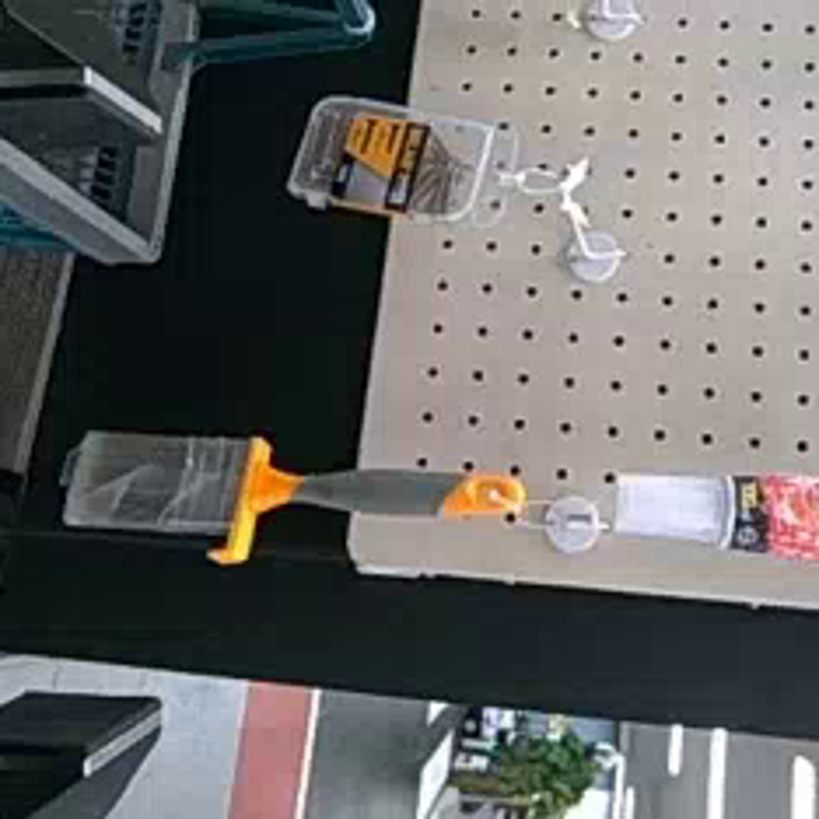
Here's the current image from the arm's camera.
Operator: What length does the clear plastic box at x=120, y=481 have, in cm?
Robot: 9.2
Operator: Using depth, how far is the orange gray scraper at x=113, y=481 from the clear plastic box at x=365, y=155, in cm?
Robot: 22.2
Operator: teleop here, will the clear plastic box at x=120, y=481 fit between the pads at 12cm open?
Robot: Yep.
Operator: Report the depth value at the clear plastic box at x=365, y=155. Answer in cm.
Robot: 42.0
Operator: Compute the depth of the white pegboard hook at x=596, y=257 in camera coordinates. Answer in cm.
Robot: 49.8
